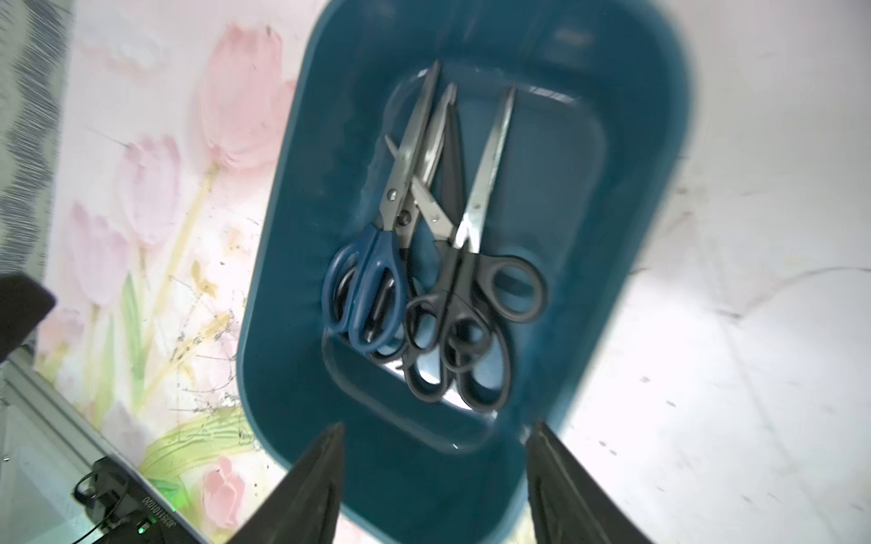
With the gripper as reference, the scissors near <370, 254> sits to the left.
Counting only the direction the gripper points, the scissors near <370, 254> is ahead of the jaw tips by 118 millimeters.
